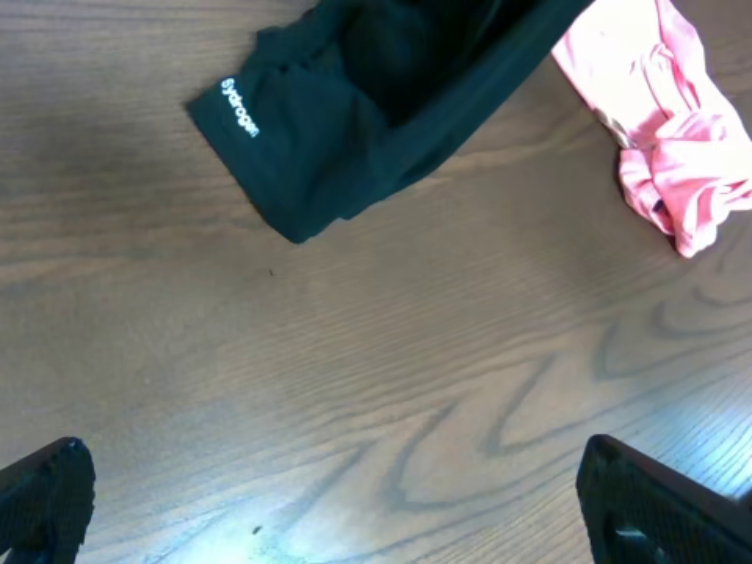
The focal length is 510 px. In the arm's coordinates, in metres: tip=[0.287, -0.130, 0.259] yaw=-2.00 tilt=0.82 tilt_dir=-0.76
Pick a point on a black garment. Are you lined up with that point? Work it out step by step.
Black garment: pixel (370, 85)
Spot straight below the gripper: (188, 448)
Offset right in the image ≈ 0.119 m
Offset up in the image ≈ 0.294 m
Image right, in the arm's axes = (cos(yaw), sin(yaw)) = (cos(-2.00), sin(-2.00)) = (-0.416, -0.909)
Image up, in the arm's axes = (-sin(yaw), cos(yaw)) = (0.909, -0.416)
Move = offset right · image right + offset up · image up = 0.119 · (-0.416, -0.909) + 0.294 · (0.909, -0.416) = (0.218, -0.230) m
New position = tip + move = (0.287, -0.130) + (0.218, -0.230) = (0.505, -0.360) m
Distance to move = √(0.218² + (-0.230)²) = 0.317 m
Lined up (within 0.02 m)? 0.317 ≥ 0.02, so no
